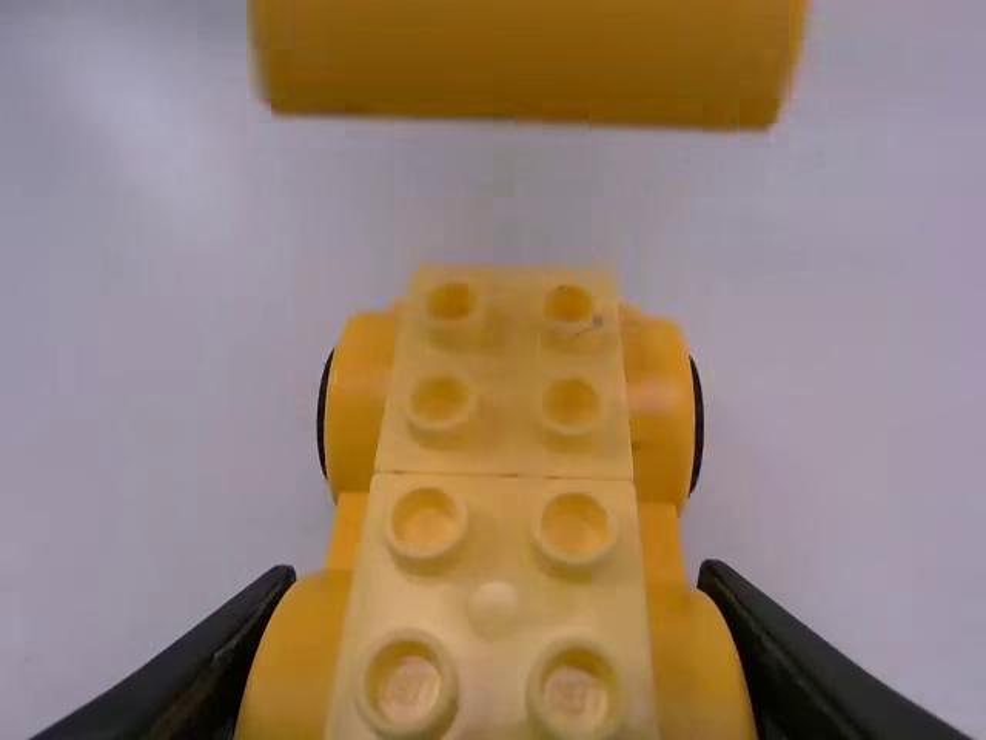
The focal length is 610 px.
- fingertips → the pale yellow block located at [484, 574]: 3 cm
